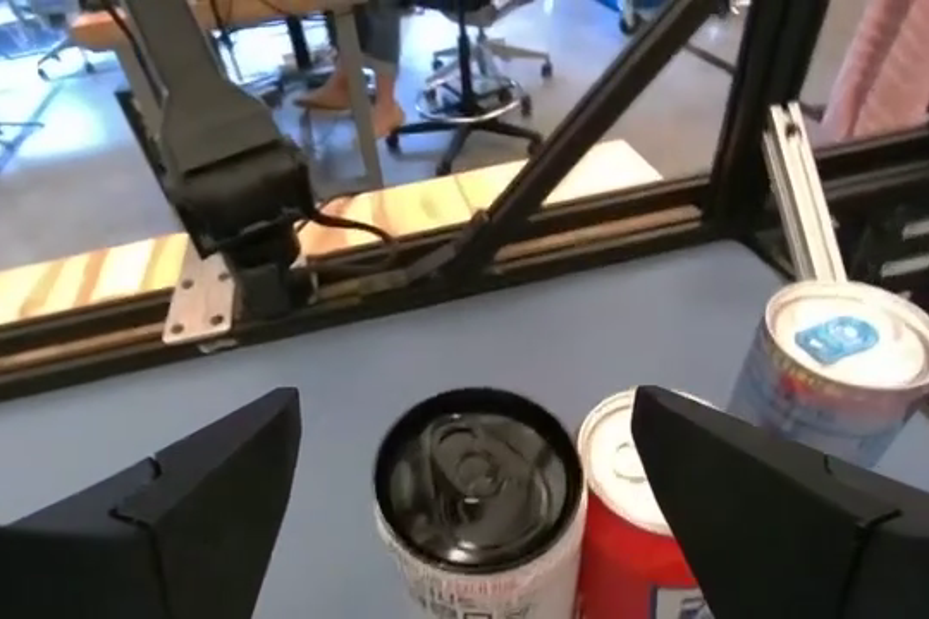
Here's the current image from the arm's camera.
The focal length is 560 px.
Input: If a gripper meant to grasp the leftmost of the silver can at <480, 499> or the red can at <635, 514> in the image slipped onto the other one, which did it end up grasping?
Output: the red can
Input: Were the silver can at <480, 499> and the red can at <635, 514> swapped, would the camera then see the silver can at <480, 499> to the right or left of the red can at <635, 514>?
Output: right
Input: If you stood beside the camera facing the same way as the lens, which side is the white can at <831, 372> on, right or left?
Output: right
